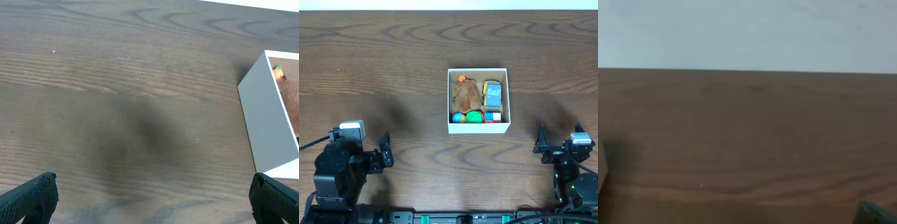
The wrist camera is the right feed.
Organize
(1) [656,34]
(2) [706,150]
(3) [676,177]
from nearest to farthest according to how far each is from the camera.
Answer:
(3) [676,177], (2) [706,150], (1) [656,34]

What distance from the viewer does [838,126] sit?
0.467 m

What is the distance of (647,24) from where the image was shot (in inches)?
21.38

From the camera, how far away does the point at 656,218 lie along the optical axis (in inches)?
11.46

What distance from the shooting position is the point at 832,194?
1.142ft

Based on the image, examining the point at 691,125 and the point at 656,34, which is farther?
the point at 656,34

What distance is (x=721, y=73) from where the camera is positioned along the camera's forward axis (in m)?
0.591

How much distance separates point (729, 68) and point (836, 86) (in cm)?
19.9

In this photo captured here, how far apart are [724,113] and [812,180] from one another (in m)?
0.169

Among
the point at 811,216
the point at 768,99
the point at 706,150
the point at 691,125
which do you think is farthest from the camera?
the point at 768,99

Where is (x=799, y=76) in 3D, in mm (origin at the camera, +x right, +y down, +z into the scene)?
(96, -68, 608)

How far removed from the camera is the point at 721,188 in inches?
13.25

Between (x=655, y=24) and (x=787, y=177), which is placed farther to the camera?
(x=655, y=24)

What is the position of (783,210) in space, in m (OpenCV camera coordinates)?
(0.035, 0.100, 0.321)

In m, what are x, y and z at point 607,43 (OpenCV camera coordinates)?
(-0.267, -0.132, 0.553)

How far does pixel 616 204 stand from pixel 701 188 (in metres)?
0.091

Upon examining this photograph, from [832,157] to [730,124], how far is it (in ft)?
0.463

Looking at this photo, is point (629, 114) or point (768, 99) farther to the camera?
point (768, 99)

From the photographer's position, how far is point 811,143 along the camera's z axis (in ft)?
1.389

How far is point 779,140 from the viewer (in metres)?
0.423

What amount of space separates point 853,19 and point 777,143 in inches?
11.84

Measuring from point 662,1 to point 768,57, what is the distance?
0.223 metres

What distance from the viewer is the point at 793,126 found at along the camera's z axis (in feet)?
1.496
